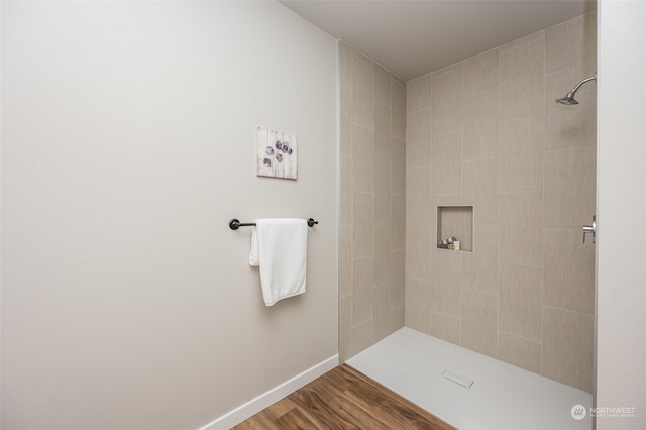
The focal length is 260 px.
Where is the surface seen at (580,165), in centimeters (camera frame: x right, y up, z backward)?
(155, 30, -158)

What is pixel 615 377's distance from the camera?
28.5 inches

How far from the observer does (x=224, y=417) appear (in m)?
1.30

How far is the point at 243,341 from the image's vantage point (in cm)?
136

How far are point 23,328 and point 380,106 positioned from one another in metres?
2.28

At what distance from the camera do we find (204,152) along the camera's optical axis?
3.99ft

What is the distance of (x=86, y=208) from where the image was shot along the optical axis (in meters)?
0.94

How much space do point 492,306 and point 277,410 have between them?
164 cm

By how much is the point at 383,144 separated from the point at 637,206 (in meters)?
1.60

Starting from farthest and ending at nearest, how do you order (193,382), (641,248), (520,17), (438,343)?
(438,343)
(520,17)
(193,382)
(641,248)

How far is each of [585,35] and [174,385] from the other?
288 centimetres

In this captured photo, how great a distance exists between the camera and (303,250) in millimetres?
1514

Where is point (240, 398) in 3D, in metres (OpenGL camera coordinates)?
(-0.43, -0.95, -1.37)

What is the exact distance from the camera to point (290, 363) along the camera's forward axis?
5.18 ft

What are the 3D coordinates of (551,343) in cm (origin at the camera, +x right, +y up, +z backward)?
(147, -83, -169)

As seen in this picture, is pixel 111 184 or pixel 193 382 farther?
pixel 193 382

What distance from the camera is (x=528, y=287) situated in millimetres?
1783

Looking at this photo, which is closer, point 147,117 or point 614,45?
point 614,45

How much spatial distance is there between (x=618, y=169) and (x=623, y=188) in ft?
0.18

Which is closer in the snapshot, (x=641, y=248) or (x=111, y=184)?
(x=641, y=248)

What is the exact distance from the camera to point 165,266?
1.12m

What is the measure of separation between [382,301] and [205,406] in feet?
4.67

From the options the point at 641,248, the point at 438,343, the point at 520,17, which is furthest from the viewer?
the point at 438,343
